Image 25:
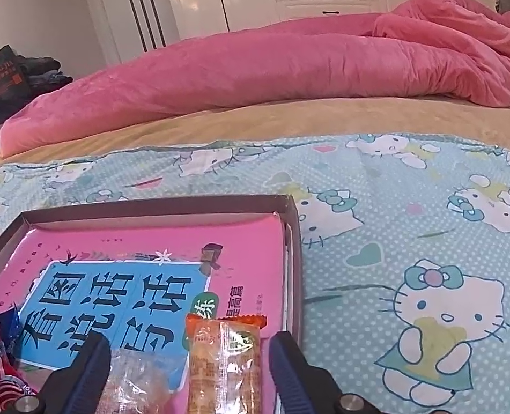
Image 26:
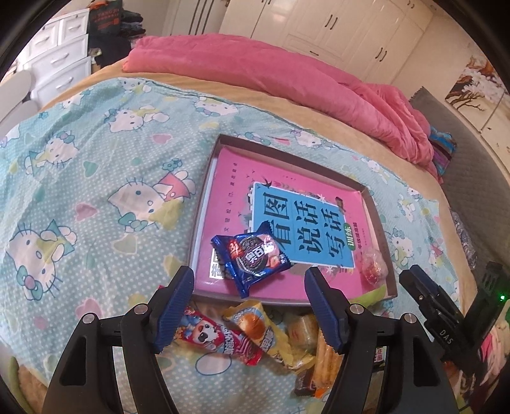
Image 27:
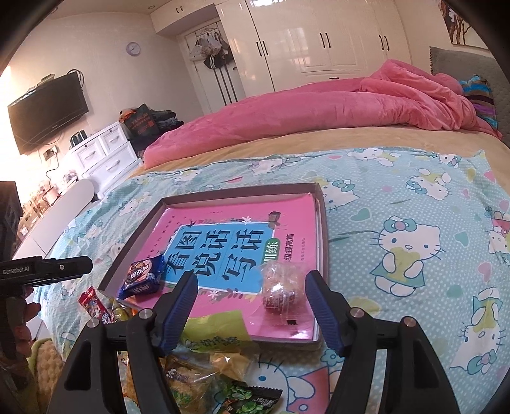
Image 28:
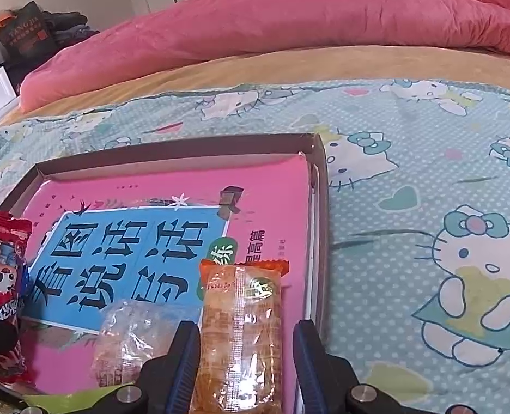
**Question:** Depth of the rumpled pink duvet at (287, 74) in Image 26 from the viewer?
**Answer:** 484 mm.

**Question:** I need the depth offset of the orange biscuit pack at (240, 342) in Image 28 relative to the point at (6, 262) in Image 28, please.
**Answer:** -33 mm.

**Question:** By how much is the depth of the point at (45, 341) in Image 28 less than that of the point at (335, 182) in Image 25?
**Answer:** 160 mm.

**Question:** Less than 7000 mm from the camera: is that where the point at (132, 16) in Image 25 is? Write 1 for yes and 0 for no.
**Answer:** 1

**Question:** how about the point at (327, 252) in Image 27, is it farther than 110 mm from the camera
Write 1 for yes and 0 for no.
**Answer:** 1

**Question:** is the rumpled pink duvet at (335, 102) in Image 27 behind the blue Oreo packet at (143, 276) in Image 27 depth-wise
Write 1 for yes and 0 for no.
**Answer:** 1

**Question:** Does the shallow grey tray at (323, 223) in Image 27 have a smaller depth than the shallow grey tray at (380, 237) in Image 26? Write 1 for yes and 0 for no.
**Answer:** 1

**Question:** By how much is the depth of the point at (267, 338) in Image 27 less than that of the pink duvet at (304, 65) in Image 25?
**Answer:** 450 mm.

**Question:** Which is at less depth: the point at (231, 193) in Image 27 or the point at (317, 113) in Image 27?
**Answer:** The point at (231, 193) in Image 27.

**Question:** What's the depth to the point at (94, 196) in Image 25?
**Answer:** 383 mm.

